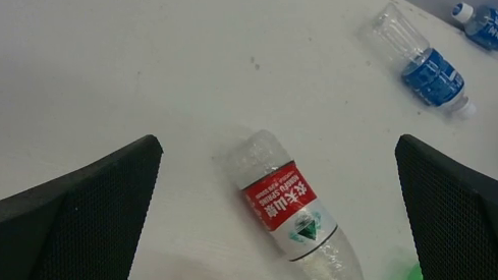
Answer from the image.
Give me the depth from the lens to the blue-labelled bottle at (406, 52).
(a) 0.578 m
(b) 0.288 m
(a)
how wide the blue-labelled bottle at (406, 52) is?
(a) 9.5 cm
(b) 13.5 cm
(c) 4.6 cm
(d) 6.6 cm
(d)
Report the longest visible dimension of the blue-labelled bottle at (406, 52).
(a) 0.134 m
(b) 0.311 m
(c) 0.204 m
(c)
